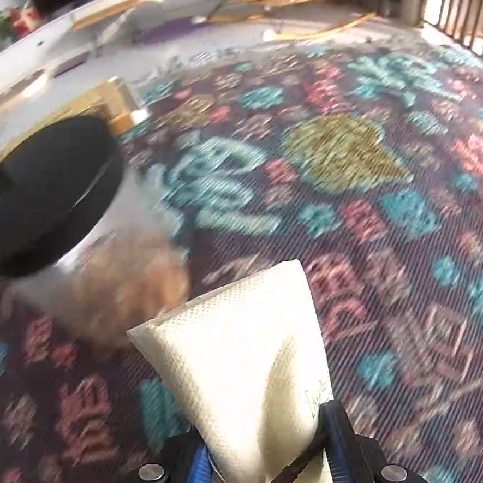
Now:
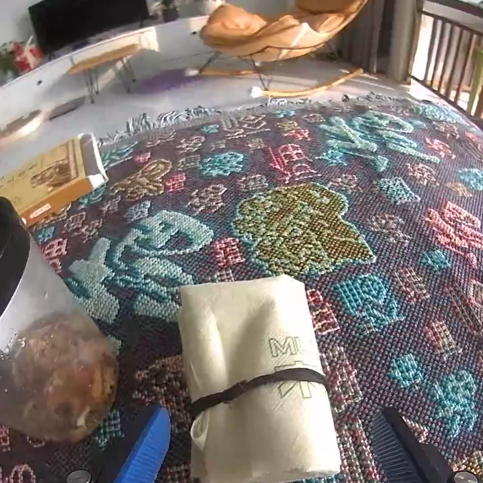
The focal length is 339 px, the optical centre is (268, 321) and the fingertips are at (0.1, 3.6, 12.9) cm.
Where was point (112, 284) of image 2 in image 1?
[172, 202]
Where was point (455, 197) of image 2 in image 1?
[477, 132]
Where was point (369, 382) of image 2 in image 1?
[415, 278]
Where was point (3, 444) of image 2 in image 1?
[65, 363]
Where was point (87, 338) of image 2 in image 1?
[157, 247]
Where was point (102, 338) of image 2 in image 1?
[171, 246]
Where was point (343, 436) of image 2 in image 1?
[396, 323]
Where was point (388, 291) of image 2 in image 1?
[424, 205]
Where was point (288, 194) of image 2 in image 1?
[328, 123]
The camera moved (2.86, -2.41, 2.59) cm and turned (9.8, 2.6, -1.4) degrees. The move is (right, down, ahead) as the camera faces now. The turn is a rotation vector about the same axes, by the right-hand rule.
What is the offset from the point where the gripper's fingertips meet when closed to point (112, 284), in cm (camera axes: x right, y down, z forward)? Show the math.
Same point in image 1: (172, 202)
Lens distortion: too large to triangulate
Depth ~ 22.1 cm
Right of the camera ~ -11.1 cm
Down from the camera ~ -2.7 cm
From the fingertips = (right, down, depth) - fingertips = (-11.1, -2.7, 22.1) - (0.1, 3.6, 12.9) = (-11.2, -6.3, 9.2) cm
Would closing now pinch that exact spot? no
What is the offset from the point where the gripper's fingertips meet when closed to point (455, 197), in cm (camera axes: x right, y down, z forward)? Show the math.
Same point in image 1: (477, 132)
Lens distortion: too large to triangulate
Depth ~ 26.3 cm
Right of the camera ~ 17.4 cm
Down from the camera ~ -11.6 cm
From the fingertips = (right, down, depth) - fingertips = (17.4, -11.6, 26.3) - (0.1, 3.6, 12.9) = (17.3, -15.2, 13.4) cm
Would closing now pinch that exact spot? no
